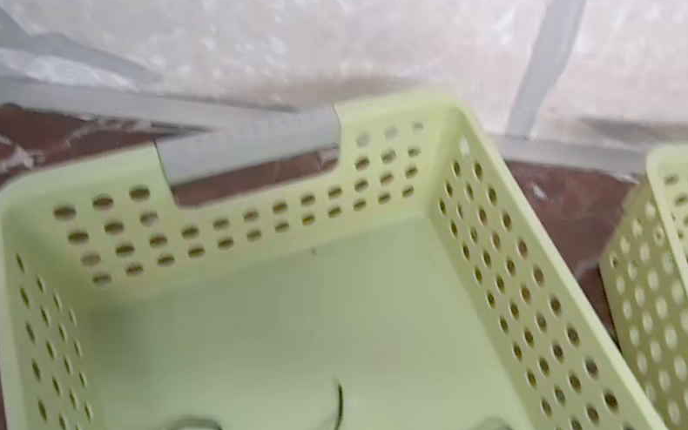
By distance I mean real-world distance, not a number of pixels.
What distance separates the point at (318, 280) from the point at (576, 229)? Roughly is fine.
roughly 7 inches
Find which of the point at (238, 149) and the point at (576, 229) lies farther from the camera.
the point at (576, 229)
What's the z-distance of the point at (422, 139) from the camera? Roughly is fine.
roughly 12 inches
